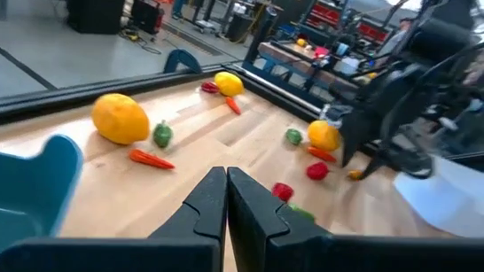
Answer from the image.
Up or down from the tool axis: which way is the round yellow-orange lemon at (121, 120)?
down

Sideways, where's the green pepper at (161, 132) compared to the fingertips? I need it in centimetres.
left by 7

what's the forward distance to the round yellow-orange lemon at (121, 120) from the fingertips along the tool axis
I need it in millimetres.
225

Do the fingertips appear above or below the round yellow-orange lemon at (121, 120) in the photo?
below

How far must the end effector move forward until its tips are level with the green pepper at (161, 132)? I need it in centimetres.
27

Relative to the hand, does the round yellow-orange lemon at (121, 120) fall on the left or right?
left

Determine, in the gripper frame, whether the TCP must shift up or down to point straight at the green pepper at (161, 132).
down

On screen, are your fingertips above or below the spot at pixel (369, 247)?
above

